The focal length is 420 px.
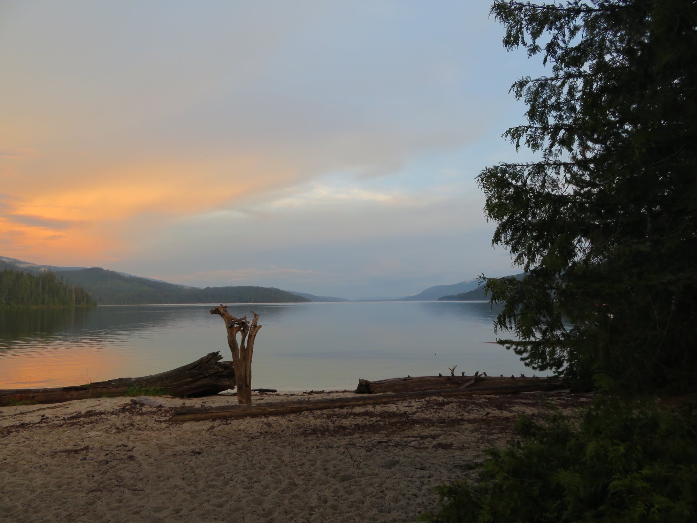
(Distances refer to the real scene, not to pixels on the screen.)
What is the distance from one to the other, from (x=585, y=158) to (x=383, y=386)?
8080mm

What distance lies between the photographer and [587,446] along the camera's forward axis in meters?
3.22

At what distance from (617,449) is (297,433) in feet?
17.9

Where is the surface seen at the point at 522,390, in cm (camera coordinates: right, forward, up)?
(430, 1044, -318)

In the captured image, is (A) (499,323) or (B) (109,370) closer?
(A) (499,323)

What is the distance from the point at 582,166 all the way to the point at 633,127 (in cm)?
73

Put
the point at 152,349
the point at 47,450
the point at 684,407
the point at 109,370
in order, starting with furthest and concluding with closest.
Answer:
the point at 152,349
the point at 109,370
the point at 47,450
the point at 684,407

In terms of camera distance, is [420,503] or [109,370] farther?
[109,370]

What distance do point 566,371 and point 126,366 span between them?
21.4 meters

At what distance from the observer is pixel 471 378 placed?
37.5 ft

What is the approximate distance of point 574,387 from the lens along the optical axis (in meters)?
9.48

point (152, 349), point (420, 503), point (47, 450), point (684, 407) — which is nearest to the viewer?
point (684, 407)

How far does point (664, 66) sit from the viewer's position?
13.2 feet

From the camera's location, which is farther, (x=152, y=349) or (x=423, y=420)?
(x=152, y=349)

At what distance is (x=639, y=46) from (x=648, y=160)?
1.26m

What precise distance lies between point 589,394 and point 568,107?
286 inches

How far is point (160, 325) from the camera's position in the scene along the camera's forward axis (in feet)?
171

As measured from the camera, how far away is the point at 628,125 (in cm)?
471

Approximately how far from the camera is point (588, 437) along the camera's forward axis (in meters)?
3.26

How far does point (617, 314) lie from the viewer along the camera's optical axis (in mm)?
3787

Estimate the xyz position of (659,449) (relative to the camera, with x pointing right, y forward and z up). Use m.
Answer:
(2.12, 2.88, -1.28)

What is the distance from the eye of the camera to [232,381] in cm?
1223

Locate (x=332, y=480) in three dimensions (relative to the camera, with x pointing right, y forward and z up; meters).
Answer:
(-0.19, 5.13, -2.66)
